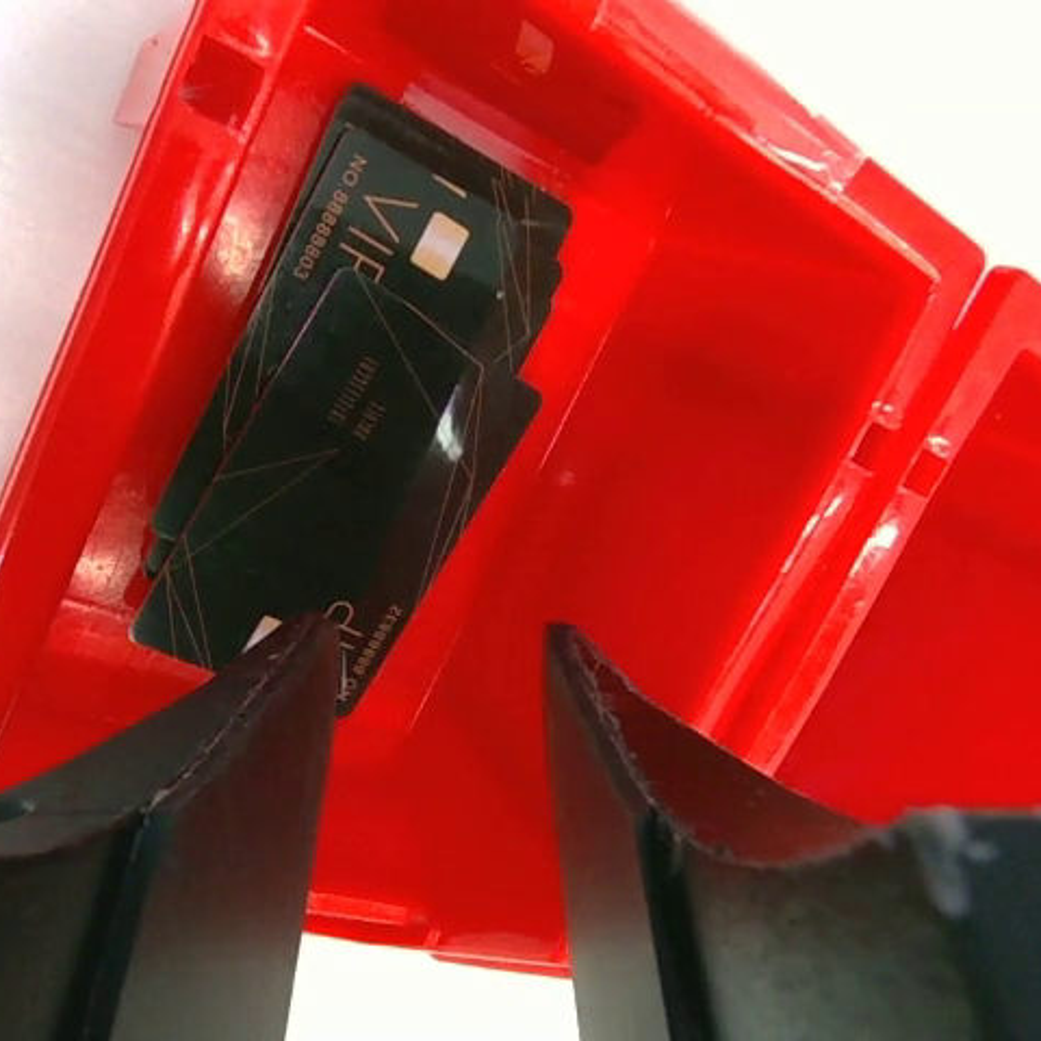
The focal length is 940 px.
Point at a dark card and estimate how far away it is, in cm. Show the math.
Location: (278, 551)
Endpoints: (211, 666), (419, 313)
Apparent size = sqrt((419 - 211)^2 + (666 - 313)^2) = 410 px
True size ≈ 8.4 cm
Depth = focal length * true size / apparent size = 940 * 8.4 / 410 = 19.3 cm
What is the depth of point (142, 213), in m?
0.10
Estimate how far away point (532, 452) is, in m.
0.21
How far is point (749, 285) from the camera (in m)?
0.18
